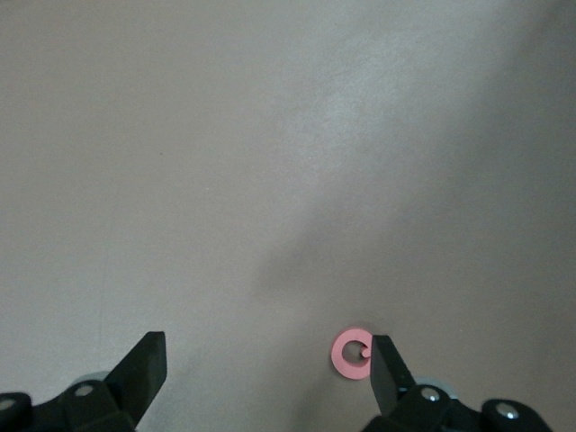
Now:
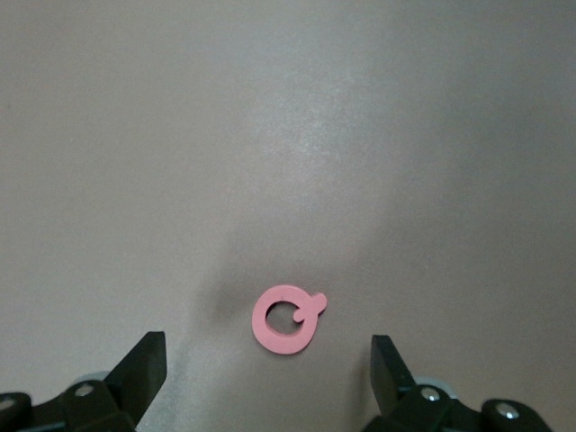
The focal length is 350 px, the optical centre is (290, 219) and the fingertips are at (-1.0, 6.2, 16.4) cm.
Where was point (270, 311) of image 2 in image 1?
[345, 347]
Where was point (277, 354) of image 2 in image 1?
[344, 376]
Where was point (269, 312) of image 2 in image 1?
[344, 347]
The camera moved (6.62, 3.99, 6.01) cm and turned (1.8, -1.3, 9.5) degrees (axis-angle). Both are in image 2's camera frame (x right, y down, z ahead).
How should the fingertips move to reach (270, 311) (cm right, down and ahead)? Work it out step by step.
Match in image 1: (345, 347)
Lens distortion: small
Corrected for the turn = (345, 347) rotated by (-1.8, 1.3, -9.5) degrees = (375, 348)
Parallax in x = 375 − 270 = 105 px
Pixels from centre = 375 − 290 = 85 px
Depth = (focal length × move right − pixels from centre × move ahead) ÷ parallax = (350 × 6.62 − 85 × 6.01) ÷ 105 = (2317 − 510.85) ÷ 105 = 1806.15 ÷ 105 = 17.2 cm
Right of the camera = (x − centre x) × depth ÷ focal length = (270 − 290) × 17.2 ÷ 350 = -1.0 cm
Down from the camera = (y − centre y) × depth ÷ focal length = (311 − 219) × 17.2 ÷ 350 = 4.5 cm
From the fingertips = (right, down, depth) − fingertips = (-1.0, 4.5, 17.2) − (-1.0, 6.2, 16.4) = (0.0, -1.7, 0.8) cm
If I closed now, would that point be between the fingertips? maybe
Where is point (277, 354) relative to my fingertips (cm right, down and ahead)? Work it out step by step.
Match in image 1: (344, 376)
Lens distortion: small
Corrected for the turn = (344, 376) rotated by (-1.8, 1.3, -9.5) degrees = (380, 378)
Parallax in x = 380 − 277 = 103 px
Pixels from centre = 380 − 290 = 90 px
Depth = (focal length × move right − pixels from centre × move ahead) ÷ parallax = (350 × 6.62 − 90 × 6.01) ÷ 103 = (2317 − 540.9) ÷ 103 = 1776.1 ÷ 103 = 17.2 cm
Right of the camera = (x − centre x) × depth ÷ focal length = (277 − 290) × 17.2 ÷ 350 = -0.6 cm
Down from the camera = (y − centre y) × depth ÷ focal length = (354 − 219) × 17.2 ÷ 350 = 6.6 cm
From the fingertips = (right, down, depth) − fingertips = (-0.6, 6.6, 17.2) − (-1.0, 6.2, 16.4) = (0.4, 0.4, 0.8) cm
If I closed now, would that point be between the fingertips? maybe
